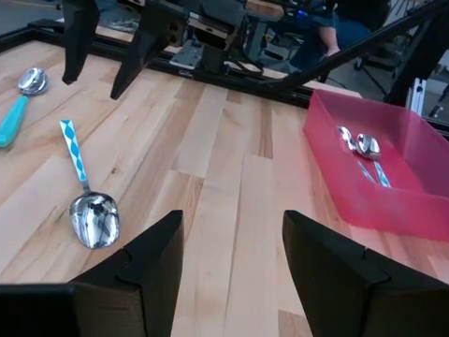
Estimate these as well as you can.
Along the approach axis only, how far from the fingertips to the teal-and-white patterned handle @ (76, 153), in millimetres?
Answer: 230 mm
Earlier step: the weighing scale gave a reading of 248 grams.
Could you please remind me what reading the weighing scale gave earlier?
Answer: 248 grams
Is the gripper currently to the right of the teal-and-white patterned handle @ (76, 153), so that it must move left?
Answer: Yes
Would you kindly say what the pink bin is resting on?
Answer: The wooden tabletop
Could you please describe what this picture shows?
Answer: A gripper's black fingers are over a light wooden table with spoons on the left, a pink bin holding more utensils on the right, and another black robot gripper at the top.
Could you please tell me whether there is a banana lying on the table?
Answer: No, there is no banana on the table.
